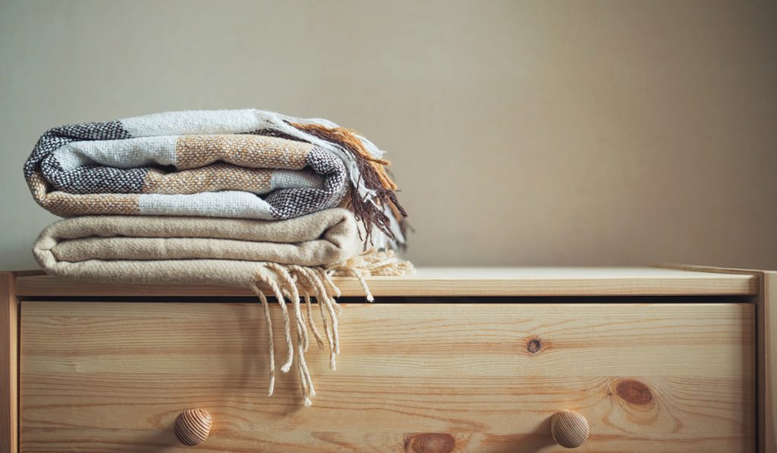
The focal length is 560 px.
Camera-to-stack of folded blankets range? (in centimetres) A rough figure will do. Answer in a sentence.
Answer: The stack of folded blankets is at a depth of 45 cm.
The stack of folded blankets at x=223, y=212 to the folded blanket at x=214, y=168, how far? (in centimetres) A rough figure will do. Answer in a sentence.
Answer: The distance of the stack of folded blankets at x=223, y=212 from the folded blanket at x=214, y=168 is about 4 cm.
The spot at pixel x=227, y=143 to the beige wool blanket at x=228, y=264, how far? (in centimetres) A rough figure will do. Answer in a sentence.
Answer: distance from the spot at pixel x=227, y=143 to the beige wool blanket at x=228, y=264 is roughly 10 cm
From this vantage point, how far off is the beige wool blanket at x=228, y=264? (in centimetres) A rough figure will do. Answer in a sentence.
Answer: The depth of the beige wool blanket at x=228, y=264 is 45 cm.
Depth to the folded blanket at x=214, y=168, please. (in centimetres) A rough figure will do. Answer in a sentence.
Answer: The z-distance from the camera to the folded blanket at x=214, y=168 is 46 cm.
How far is the spot at pixel x=54, y=236 from where the picture was taken? (in centimetres) A rough figure will do. Answer in a sentence.
Answer: The range from the camera to the spot at pixel x=54, y=236 is 46 cm.
